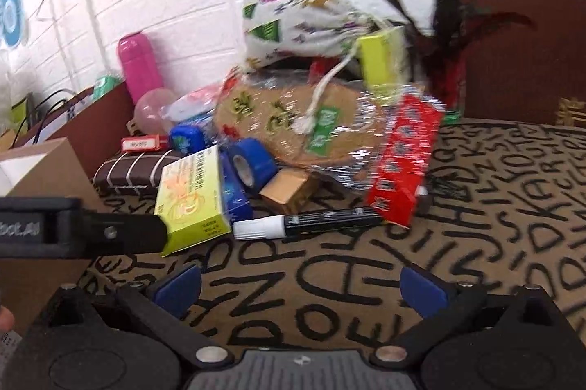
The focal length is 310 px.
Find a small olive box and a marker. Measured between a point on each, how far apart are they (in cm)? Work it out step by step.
Small olive box: at (190, 206), depth: about 24.2 cm
Marker: at (277, 227), depth: about 24.2 cm
Difference in the image plane: about 7.4 cm
Depth difference = 24.2 - 24.2 = 0.0 cm
Distance = sqrt(difference in the image plane^2 + depth difference^2) = sqrt(7.4^2 + 0.0^2) = 7.4 cm
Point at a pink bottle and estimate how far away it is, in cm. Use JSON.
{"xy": [133, 48], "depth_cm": 41.5}
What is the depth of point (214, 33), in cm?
42.6
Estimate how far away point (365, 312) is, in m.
0.183
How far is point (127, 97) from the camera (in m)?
0.484
